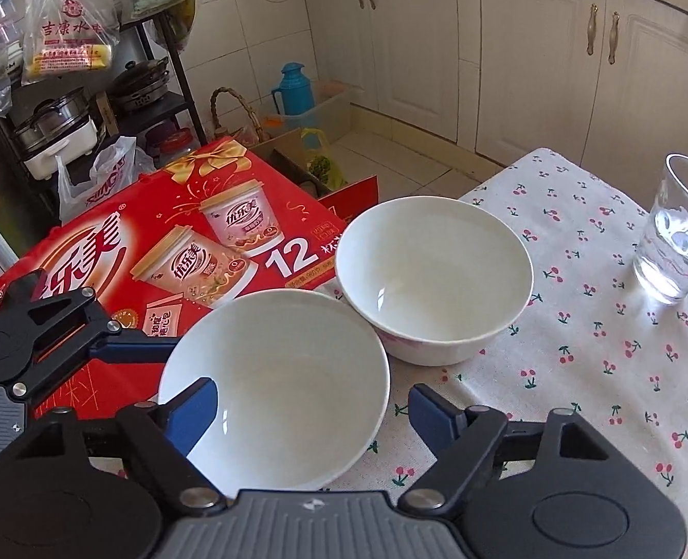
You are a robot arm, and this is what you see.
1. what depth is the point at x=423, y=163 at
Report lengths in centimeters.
141 centimeters.
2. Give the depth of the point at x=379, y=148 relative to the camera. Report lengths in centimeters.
152 centimeters.
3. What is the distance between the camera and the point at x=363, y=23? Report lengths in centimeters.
123 centimeters.
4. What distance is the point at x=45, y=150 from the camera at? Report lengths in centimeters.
76 centimeters.
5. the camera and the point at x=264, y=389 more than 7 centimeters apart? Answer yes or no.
Yes.
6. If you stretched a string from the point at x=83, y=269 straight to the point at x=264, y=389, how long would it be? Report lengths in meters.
0.33 meters.
